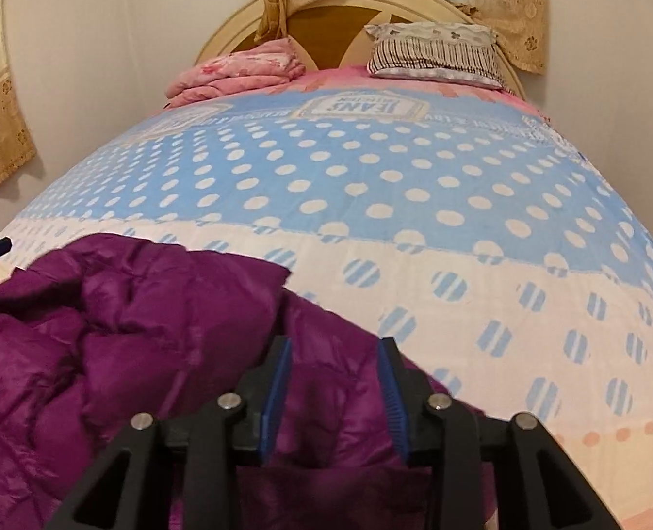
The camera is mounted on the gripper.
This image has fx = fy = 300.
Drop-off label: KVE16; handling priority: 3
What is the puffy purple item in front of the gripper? It is a quilted, padded piece of fabric that looks like a puffer jacket.
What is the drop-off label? KVE16
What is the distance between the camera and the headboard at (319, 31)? Approximately 1126 mm.
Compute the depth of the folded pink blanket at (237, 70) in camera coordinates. Approximately 968 mm.
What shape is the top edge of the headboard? A curved arch
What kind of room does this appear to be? A bedroom
